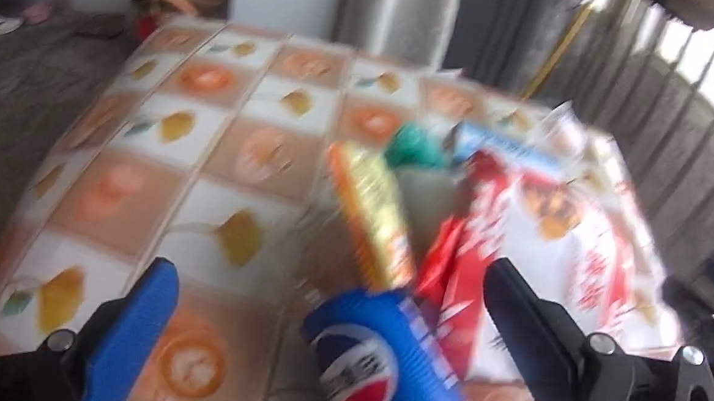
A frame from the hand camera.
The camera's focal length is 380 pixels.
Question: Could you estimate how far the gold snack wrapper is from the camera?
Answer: 7.5 in

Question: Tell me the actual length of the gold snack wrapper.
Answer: 3.1 in

